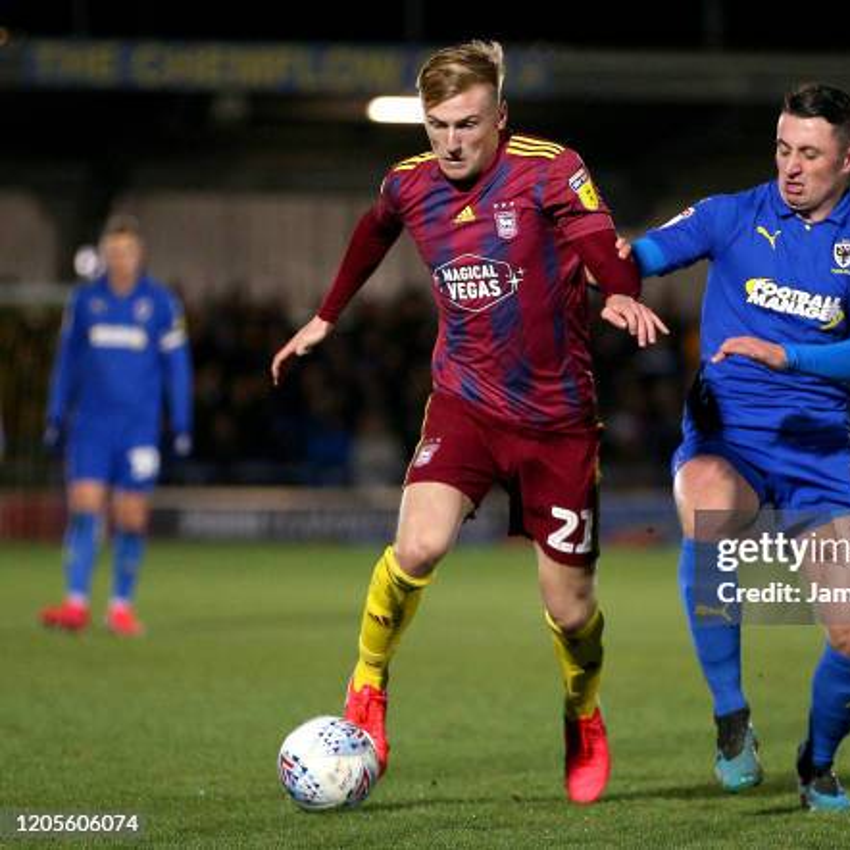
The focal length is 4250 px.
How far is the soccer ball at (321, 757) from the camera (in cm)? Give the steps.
Edge pixels: (276, 763), (378, 763)
Actual size ~ 26.6 cm
Apparent size = 378 - 276 = 102 px
Depth = focal length * actual size / apparent size = 4250 * 26.6 / 102 = 1108.3 cm
